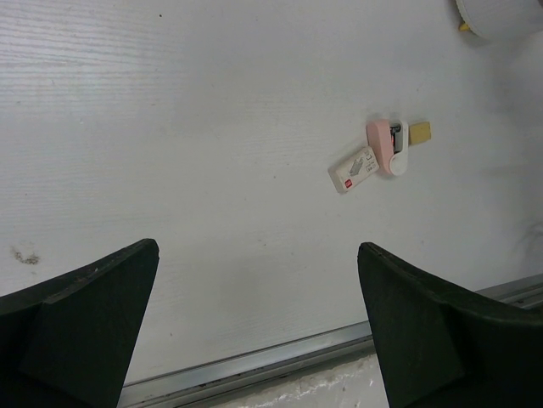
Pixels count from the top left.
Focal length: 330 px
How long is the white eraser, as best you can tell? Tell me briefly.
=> Judging from the image, the white eraser is about 56 millimeters long.
